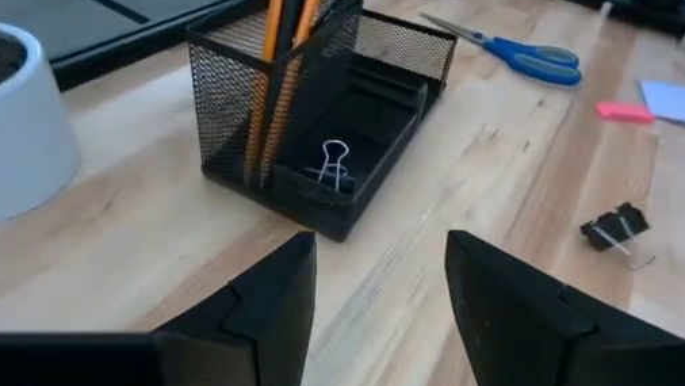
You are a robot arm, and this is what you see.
Operator: In millimetres, what are the coordinates of the pink eraser in a camera-aligned frame (x right, y down, z forward) whose origin is the gripper's fingertip point?
Robot: (241, -79, 292)
Operator: If the gripper had to move its fingertip point to the tiny black binder clip, what x, y, z displacement in millimetres along the camera axes (x right, y down, z forward) would that be?
Robot: (157, 15, 160)
